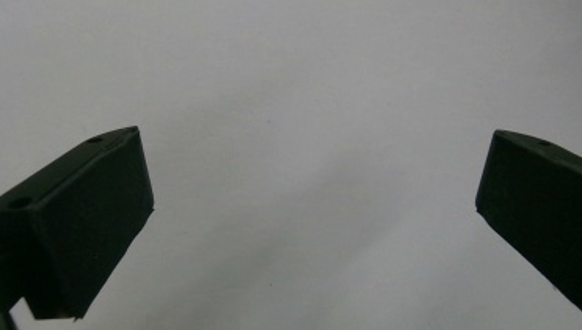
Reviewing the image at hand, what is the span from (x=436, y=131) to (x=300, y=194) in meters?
0.090

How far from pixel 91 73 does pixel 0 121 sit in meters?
0.050

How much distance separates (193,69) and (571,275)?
0.193 meters

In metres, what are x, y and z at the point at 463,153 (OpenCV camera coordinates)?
(0.097, -0.007, 0.189)

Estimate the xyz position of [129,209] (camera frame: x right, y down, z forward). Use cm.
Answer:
(-4.0, 1.1, 8.4)

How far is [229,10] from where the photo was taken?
22.7cm

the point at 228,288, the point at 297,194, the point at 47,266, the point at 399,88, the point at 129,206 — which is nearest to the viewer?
the point at 47,266

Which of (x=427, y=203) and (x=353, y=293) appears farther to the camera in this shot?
(x=427, y=203)

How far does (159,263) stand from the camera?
0.149 meters

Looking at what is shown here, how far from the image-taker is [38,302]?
0.206 feet

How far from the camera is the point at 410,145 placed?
0.189 m

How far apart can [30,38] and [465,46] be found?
0.272 meters

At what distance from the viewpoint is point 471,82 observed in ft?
0.704

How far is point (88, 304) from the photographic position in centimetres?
6.9

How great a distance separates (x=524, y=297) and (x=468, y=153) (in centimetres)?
7.7

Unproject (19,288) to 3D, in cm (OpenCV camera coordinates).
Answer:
(-4.9, 2.2, 6.1)

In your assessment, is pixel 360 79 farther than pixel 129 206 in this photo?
Yes

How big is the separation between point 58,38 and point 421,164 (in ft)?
0.729

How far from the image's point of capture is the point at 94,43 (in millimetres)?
205

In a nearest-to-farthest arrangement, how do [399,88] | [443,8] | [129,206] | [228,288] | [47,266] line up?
[47,266]
[129,206]
[228,288]
[399,88]
[443,8]

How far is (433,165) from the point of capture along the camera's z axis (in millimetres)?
184

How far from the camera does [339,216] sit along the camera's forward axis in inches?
6.54

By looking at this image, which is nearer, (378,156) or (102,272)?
(102,272)
